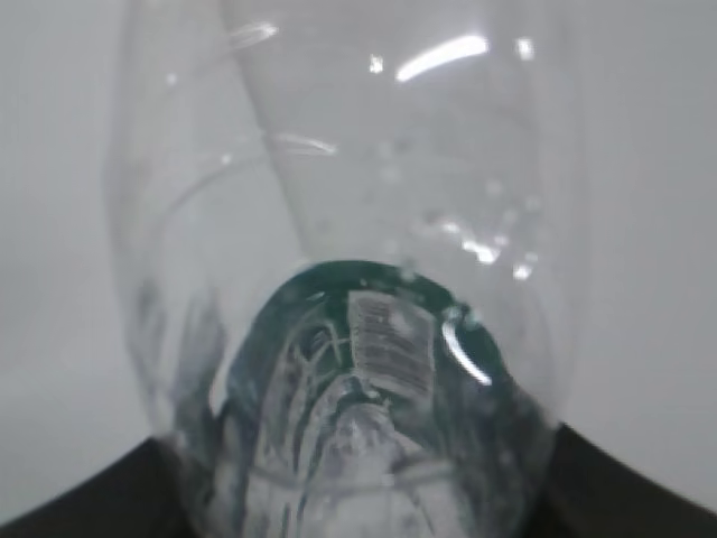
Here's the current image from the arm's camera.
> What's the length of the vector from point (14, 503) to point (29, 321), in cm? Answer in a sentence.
Point (14, 503) and point (29, 321) are 6.4 cm apart.
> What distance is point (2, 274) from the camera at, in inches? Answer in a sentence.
Measured from the camera, point (2, 274) is 8.1 in away.
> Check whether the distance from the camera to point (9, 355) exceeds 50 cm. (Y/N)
N
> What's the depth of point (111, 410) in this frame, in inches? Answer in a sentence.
In this image, the depth of point (111, 410) is roughly 9.0 in.
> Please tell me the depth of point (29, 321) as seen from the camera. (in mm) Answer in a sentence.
From the lens, point (29, 321) is about 211 mm away.
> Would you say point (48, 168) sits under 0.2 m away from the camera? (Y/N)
N
